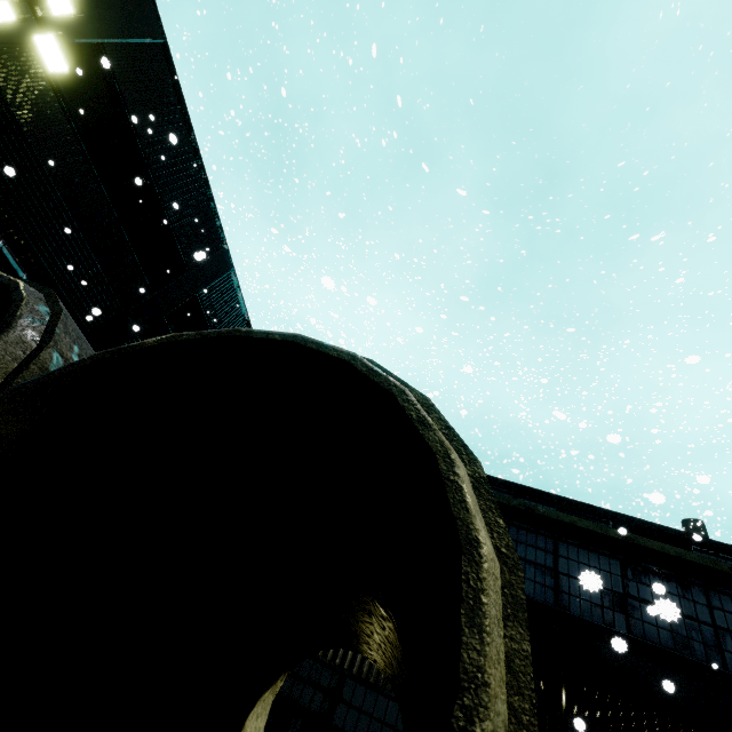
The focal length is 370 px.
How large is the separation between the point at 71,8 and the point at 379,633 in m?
12.0

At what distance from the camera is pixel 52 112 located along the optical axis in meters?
9.79

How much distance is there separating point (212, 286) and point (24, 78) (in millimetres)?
8338

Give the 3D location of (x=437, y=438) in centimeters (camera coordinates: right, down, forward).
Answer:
(22, 23, 115)

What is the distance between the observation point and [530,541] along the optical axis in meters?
8.02

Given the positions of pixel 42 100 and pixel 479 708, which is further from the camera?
pixel 42 100

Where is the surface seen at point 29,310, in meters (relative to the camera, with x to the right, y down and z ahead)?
(-1.77, -0.29, 1.92)

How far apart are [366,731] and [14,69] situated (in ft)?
52.4

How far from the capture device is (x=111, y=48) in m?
10.8

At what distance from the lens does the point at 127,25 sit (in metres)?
10.9

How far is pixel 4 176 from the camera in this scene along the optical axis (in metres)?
9.16

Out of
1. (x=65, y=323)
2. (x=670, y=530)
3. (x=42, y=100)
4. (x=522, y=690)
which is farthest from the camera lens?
(x=670, y=530)

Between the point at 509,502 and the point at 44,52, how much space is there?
14.4 m

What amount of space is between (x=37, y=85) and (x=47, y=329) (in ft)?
40.2

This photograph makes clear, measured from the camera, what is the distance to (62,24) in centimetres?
944

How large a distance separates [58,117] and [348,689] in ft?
49.7

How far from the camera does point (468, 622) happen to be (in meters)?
0.78

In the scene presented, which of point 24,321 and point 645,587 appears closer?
point 24,321

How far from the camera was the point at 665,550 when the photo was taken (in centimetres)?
751

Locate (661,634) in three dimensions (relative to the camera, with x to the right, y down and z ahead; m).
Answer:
(5.41, 4.90, 6.69)

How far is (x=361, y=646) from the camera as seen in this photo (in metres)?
4.75

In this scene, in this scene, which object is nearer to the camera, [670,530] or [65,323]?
[65,323]

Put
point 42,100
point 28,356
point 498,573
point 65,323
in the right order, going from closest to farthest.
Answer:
point 498,573 < point 28,356 < point 65,323 < point 42,100
